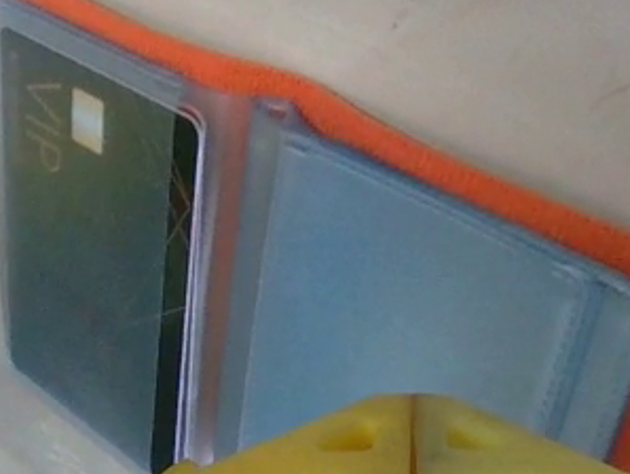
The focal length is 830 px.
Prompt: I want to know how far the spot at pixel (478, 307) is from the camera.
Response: Roughly 12.5 centimetres from the viewpoint.

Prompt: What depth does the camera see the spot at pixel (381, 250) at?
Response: 13.2 centimetres from the camera.

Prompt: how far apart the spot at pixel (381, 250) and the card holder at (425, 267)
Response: 0.8 centimetres or so.

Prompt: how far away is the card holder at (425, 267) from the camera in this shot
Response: I'd estimate 12.8 centimetres.

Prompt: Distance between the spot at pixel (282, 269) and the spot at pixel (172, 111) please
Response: Around 3.3 centimetres, point to point.

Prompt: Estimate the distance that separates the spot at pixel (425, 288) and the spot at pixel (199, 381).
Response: It comes to 6.1 centimetres.

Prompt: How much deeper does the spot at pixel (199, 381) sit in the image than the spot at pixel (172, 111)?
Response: The gap is 2.7 centimetres.

